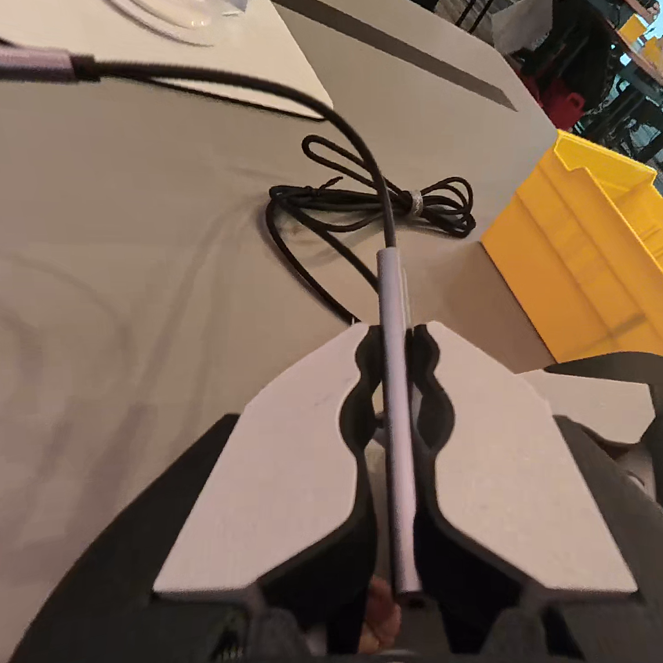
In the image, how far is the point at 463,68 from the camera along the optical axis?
26.01 inches

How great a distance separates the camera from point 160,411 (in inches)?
7.53

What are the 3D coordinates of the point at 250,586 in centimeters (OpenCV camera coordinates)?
(-1.0, 3.5, 6.3)

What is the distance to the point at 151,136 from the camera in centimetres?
28.0

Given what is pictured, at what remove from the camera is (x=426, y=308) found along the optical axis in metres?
0.309

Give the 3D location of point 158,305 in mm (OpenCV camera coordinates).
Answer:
(-72, -10, 219)

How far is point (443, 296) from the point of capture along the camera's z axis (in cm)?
32.7

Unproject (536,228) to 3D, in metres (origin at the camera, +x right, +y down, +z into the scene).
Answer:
(0.161, -0.078, 0.347)

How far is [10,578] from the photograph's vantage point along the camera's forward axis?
144mm

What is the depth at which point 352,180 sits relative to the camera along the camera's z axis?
1.158ft

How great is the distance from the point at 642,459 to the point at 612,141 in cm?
473.6

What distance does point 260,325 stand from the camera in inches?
9.38

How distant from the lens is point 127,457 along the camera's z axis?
176 mm
